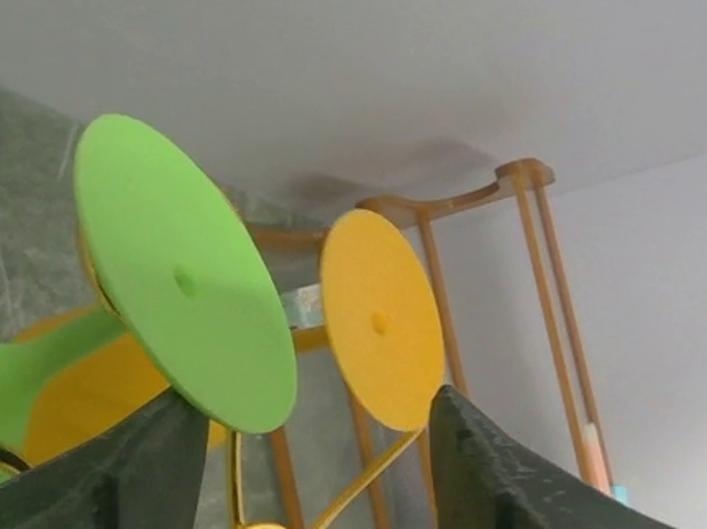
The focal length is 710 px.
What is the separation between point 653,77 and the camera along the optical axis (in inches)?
26.28

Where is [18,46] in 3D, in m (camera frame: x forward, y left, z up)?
(0.511, 0.240, 0.156)

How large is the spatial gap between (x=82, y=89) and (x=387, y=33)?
0.246 metres

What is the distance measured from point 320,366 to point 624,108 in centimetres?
42.8

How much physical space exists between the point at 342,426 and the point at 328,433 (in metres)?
0.030

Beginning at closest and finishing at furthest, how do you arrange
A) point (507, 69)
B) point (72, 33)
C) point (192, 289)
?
point (192, 289) < point (72, 33) < point (507, 69)

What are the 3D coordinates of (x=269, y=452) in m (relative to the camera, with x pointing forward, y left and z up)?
(0.705, 0.085, -0.191)

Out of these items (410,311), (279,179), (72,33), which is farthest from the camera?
(279,179)

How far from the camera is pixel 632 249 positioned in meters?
0.868

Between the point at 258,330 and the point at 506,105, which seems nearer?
the point at 258,330

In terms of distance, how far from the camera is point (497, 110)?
2.284 ft

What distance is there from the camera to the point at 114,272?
0.127 m

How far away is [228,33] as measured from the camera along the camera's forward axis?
531 mm

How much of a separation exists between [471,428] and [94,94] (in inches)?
21.54

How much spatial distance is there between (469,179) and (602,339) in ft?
0.843

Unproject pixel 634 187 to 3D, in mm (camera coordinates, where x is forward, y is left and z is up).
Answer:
(882, -346, 94)

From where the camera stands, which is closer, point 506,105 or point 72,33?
point 72,33

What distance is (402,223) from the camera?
0.787 metres

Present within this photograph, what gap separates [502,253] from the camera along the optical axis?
0.949 m

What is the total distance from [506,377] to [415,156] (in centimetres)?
32.9

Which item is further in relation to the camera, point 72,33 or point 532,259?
point 532,259

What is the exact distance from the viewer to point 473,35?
0.573 meters

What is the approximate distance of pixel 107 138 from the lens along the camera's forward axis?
0.147m
